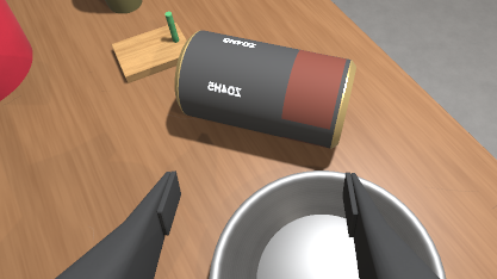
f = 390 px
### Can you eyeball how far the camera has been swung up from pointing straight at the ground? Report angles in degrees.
33

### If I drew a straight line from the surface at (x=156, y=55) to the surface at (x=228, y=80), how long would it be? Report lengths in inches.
5

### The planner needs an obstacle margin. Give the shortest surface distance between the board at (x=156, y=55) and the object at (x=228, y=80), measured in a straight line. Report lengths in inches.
1

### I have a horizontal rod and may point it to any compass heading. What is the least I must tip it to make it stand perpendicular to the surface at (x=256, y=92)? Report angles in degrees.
45

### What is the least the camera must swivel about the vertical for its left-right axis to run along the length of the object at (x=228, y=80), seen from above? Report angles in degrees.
18

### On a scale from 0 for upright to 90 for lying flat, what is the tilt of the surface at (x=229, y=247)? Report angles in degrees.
64

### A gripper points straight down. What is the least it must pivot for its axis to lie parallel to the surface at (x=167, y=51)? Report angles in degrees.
90

